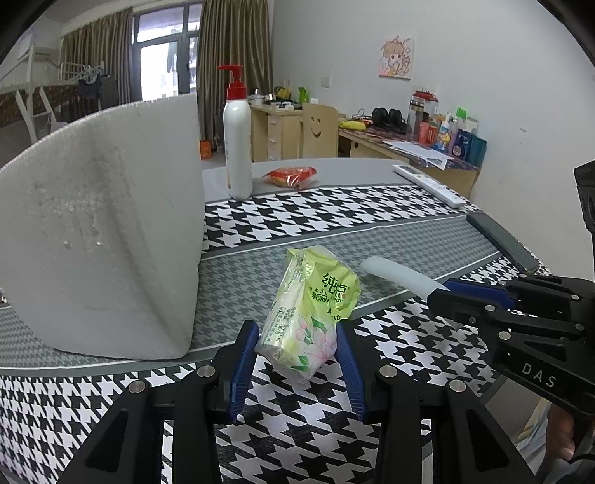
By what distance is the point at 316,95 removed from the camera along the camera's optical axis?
7.092 ft

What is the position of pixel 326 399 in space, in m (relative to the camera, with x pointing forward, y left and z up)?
(0.135, -0.020, -0.104)

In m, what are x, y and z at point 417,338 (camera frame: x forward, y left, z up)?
(0.175, -0.104, -0.080)

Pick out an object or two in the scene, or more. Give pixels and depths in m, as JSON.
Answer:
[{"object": "tissue pack", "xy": [312, 304], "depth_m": 0.122}]

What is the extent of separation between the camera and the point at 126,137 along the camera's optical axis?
0.073 m

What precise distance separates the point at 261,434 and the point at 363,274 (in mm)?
175

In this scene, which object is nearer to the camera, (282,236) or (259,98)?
(282,236)

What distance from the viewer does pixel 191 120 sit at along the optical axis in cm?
18.4

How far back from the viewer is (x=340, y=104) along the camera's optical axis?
1852 millimetres

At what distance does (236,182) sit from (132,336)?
25.9 centimetres

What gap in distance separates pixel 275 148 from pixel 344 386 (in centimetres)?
200.2

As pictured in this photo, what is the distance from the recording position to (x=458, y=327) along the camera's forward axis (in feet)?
0.597

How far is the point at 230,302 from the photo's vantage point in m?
0.199

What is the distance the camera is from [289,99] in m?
2.662

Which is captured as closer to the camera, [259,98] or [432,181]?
[432,181]

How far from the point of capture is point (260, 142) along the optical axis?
97.63 inches

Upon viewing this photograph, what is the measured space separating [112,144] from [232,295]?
165mm

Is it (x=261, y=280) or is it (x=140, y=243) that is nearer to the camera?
(x=140, y=243)
